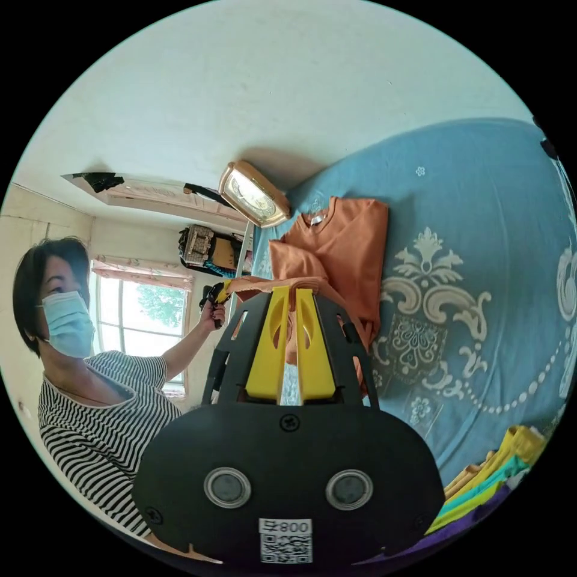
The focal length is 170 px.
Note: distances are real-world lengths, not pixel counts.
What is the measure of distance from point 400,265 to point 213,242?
11.129 ft

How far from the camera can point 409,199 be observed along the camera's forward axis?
1.241 feet

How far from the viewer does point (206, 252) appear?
296.5 cm

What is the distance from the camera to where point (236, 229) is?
278.4 centimetres

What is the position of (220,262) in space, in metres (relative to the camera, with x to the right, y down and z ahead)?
(-1.442, -0.651, 3.276)

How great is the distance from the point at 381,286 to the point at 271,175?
95.7cm

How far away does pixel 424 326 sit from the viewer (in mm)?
339

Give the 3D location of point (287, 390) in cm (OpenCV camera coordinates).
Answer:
(-1.9, 50.2, 80.6)

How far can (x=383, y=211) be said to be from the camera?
0.416 m

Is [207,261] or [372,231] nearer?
[372,231]

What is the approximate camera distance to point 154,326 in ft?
12.933

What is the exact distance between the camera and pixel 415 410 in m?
0.299

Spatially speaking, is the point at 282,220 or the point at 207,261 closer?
the point at 282,220

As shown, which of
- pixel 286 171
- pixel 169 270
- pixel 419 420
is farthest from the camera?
pixel 169 270

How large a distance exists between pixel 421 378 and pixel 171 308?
17.147 feet

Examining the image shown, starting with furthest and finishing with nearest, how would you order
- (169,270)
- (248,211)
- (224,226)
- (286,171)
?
1. (169,270)
2. (224,226)
3. (248,211)
4. (286,171)

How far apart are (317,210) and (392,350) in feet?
2.267

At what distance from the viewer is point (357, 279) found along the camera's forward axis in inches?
19.14

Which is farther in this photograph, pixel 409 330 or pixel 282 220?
pixel 282 220

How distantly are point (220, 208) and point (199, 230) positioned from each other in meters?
0.933

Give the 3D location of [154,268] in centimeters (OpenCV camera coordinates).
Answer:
(-340.9, -63.9, 339.3)

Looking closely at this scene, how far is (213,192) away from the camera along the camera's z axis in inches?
52.27

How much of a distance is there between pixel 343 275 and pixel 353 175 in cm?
43.4
